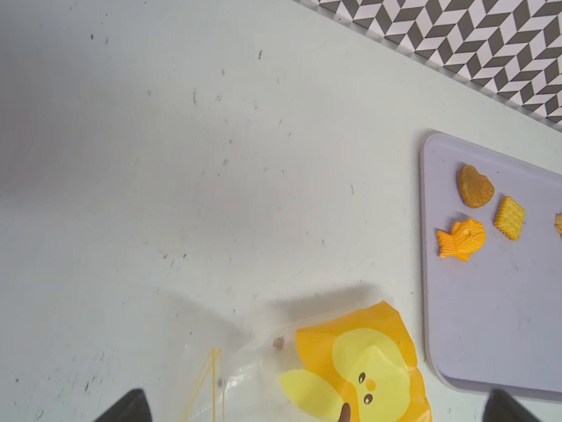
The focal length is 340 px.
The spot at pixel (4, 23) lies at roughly 315 millimeters from the camera.
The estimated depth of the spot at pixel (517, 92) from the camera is 510 millimeters.
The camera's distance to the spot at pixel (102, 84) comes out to 321 millimeters.
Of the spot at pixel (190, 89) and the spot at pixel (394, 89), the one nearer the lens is the spot at pixel (190, 89).
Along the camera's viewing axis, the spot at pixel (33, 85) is 302 millimeters out.
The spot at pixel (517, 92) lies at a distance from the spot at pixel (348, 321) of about 466 millimeters.
